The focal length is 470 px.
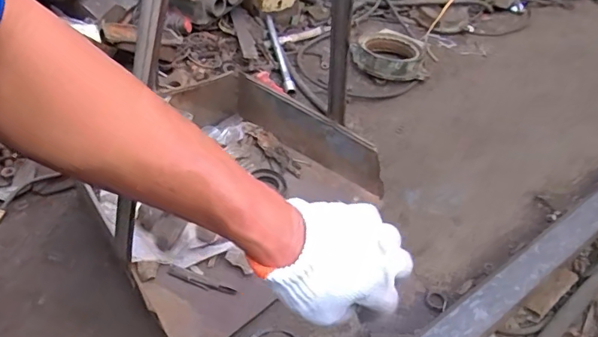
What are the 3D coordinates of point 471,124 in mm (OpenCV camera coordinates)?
(315, -80, 845)

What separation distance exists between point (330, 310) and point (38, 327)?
1.227 feet

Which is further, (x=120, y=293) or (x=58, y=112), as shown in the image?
(x=120, y=293)

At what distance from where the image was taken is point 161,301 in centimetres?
56.7

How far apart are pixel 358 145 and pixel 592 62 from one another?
658mm

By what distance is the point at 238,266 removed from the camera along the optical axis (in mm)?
607

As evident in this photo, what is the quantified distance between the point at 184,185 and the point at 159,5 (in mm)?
150

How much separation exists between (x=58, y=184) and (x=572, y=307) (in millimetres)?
695

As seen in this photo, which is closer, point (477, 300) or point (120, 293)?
point (477, 300)

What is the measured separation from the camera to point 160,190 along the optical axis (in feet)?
1.116

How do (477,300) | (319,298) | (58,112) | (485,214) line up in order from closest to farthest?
1. (58,112)
2. (319,298)
3. (477,300)
4. (485,214)

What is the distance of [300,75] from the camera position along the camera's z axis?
36.54 inches

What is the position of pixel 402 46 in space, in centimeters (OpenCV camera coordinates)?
(21.9, -25.7, 98.5)

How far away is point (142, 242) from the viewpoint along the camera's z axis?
1.975ft

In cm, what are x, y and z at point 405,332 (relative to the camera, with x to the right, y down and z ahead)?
(12.6, 19.4, 55.5)

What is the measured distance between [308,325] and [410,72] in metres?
0.563

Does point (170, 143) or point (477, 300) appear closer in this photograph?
point (170, 143)

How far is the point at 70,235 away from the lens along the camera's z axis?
0.628m

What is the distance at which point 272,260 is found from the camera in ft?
1.143

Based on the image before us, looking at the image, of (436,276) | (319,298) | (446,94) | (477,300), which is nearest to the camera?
(319,298)

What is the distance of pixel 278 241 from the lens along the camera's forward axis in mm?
340

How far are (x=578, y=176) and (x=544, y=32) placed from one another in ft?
1.615

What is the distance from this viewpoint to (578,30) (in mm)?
1123
